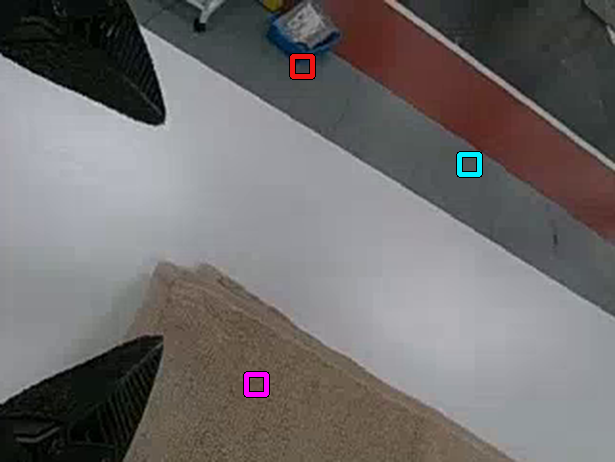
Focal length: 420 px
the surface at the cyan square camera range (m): 2.0
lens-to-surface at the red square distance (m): 1.8
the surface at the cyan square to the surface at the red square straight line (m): 0.9
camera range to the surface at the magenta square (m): 0.3
